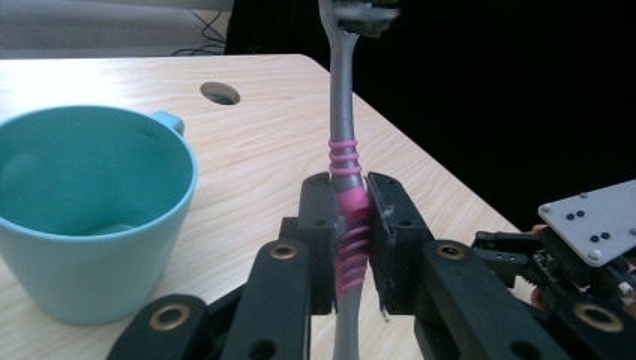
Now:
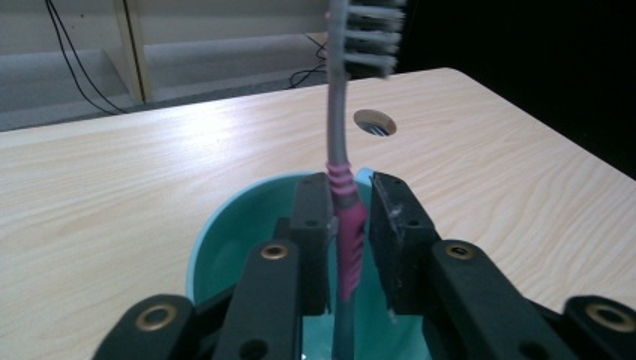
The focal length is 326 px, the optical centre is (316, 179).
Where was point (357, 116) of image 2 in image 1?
[205, 87]
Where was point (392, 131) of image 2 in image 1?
[235, 101]
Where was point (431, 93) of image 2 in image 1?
[279, 74]
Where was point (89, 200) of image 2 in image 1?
out of view
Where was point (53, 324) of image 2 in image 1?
out of view
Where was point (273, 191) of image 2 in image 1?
[65, 117]
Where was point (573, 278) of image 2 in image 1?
hidden
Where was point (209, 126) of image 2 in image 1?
[39, 83]
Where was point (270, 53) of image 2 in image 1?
[149, 25]
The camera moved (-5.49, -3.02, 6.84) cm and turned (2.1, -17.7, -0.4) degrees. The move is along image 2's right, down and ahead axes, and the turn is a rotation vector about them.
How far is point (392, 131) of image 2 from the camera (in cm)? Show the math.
Same point in image 1: (235, 101)
Lens distortion: small
Without the rotation = (235, 101) rotated by (-2.1, 17.7, 0.4) degrees = (338, 115)
Shift in x = 338 - 392 = -54 px
Pixels from centre = 338 - 316 = 22 px
Depth = (focal length · move right - pixels from centre · move ahead) / shift = (326 · (-5.49) - 22 · 6.84) / (-54) = (-1789.74 - 150.48) / (-54) = -1940.22 / (-54) = 35.9 cm
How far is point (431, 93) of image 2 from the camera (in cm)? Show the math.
Same point in image 1: (279, 74)
Lens distortion: small
Without the rotation = (279, 74) rotated by (-2.1, 17.7, 0.4) degrees = (381, 86)
Shift in x = 381 - 431 = -50 px
Pixels from centre = 381 - 316 = 65 px
Depth = (focal length · move right - pixels from centre · move ahead) / shift = (326 · (-5.49) - 65 · 6.84) / (-50) = (-1789.74 - 444.6) / (-50) = -2234.34 / (-50) = 44.7 cm
